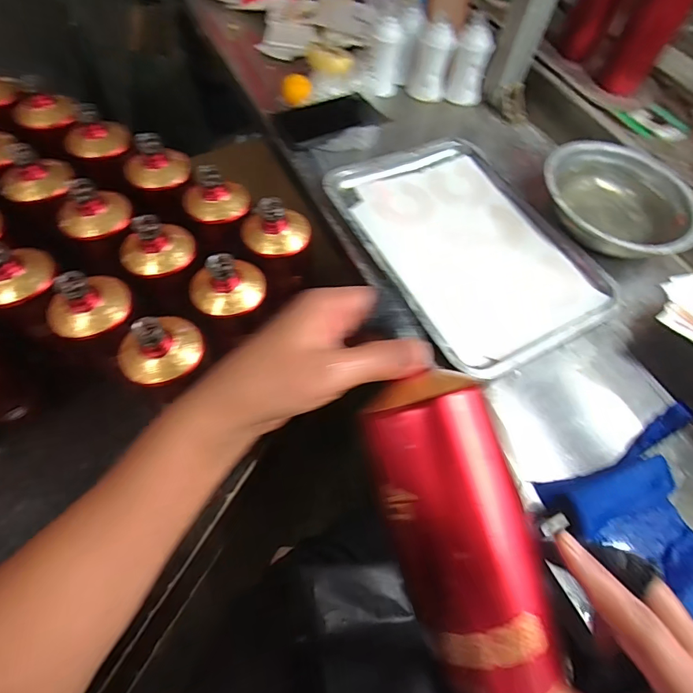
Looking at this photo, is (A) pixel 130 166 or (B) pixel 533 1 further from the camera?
(B) pixel 533 1

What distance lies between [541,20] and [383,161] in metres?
0.320

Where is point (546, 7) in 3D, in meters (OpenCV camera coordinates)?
(0.290, -0.493, 0.610)

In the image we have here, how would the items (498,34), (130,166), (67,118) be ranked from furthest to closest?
(498,34), (67,118), (130,166)

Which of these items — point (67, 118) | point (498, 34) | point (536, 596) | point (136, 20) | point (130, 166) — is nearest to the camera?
point (536, 596)

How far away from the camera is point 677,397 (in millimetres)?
463

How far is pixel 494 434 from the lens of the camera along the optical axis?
0.240m

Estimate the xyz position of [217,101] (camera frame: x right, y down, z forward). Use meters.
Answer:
(-0.493, -0.934, 1.604)

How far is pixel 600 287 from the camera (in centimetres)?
52.1

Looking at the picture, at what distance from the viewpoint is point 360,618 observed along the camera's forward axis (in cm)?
32.9

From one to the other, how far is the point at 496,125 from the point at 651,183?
0.256 m

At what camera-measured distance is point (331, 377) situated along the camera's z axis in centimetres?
22.5

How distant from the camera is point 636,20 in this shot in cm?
71.3

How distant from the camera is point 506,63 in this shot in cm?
68.4

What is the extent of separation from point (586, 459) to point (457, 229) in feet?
1.048

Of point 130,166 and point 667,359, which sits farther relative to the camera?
point 130,166

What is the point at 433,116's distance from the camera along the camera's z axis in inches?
29.32

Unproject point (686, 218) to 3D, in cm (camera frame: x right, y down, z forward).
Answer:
(45.6, -17.2, 56.3)

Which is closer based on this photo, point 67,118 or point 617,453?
point 617,453

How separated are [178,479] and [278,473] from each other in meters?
0.552

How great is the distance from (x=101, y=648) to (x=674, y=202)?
77.7cm

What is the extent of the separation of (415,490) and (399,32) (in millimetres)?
720

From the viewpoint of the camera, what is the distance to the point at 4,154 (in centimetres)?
54.5
